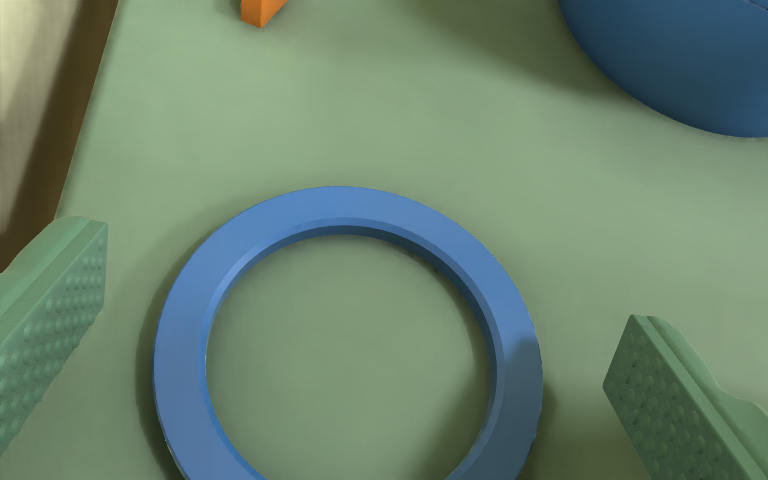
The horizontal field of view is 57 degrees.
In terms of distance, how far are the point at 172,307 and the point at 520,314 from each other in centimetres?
8.5

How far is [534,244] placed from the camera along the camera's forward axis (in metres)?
0.199

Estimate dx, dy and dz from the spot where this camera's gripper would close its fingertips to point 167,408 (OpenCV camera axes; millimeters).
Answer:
(-44, 21, -1)

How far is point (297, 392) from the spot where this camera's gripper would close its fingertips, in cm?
3.1

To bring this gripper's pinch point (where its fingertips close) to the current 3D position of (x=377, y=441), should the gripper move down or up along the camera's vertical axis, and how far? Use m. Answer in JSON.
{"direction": "down", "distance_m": 0.032}

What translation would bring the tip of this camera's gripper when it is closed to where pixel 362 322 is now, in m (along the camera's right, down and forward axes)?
(-0.003, 0.006, 0.026)

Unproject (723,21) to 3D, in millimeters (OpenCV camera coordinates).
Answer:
(96, -62, 199)

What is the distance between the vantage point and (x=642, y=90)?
230 mm

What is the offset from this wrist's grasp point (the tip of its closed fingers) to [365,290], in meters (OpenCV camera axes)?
(-0.002, -0.002, 0.030)

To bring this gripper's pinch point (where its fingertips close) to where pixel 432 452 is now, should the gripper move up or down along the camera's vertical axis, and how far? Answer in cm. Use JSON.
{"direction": "down", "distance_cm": 3.5}

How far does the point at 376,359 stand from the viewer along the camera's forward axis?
0.174m

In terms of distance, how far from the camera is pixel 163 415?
0.493ft

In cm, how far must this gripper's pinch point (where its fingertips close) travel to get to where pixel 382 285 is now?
3.2

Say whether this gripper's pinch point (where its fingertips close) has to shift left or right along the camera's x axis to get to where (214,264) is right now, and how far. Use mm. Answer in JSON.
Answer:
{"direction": "left", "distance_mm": 38}

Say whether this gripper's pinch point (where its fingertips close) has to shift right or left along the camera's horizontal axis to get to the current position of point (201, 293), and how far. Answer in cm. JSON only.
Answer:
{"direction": "left", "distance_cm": 4.0}

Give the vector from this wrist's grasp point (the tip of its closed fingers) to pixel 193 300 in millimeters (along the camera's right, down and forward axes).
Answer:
(-41, -1, 12)

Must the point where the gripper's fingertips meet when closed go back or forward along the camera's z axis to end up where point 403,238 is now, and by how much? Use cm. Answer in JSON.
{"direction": "forward", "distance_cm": 3.3}

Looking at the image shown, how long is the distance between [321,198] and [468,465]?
7.5 centimetres

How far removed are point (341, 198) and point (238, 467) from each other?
72mm

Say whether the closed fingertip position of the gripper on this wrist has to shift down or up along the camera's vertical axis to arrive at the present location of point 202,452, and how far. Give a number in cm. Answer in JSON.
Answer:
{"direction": "down", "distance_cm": 3.0}
